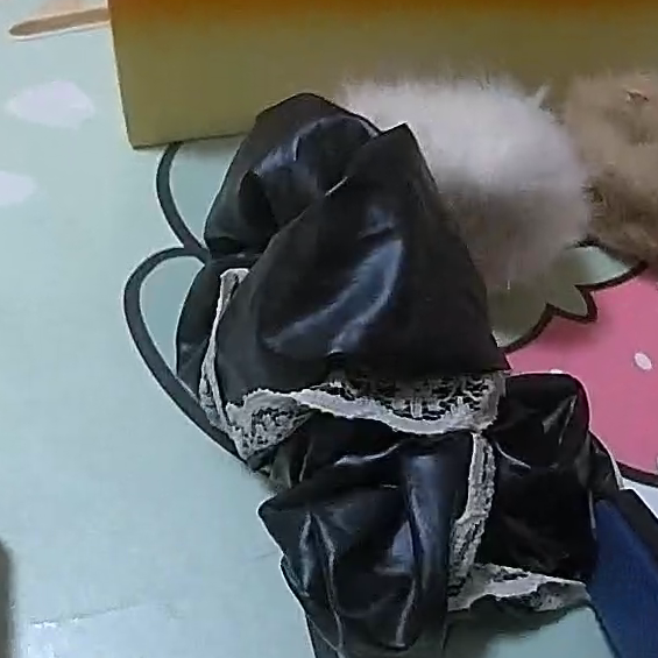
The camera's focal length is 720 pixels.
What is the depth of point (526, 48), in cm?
19.2
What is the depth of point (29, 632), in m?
0.102
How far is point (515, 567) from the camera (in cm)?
9.2
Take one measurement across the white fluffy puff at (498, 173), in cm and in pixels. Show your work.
Real size: about 4.3 cm
Opposite edges: (425, 80), (561, 253)
Apparent size = sqrt((561 - 425)^2 + (253 - 80)^2) = 220 px
